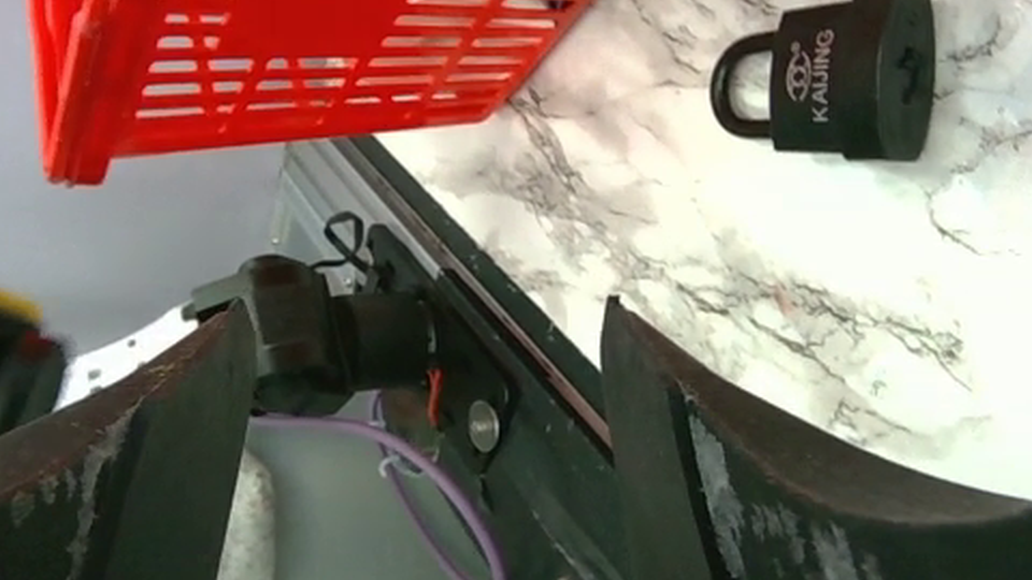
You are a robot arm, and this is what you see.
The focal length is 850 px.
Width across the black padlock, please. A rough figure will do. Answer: 5 centimetres
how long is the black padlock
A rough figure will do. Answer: 9 centimetres
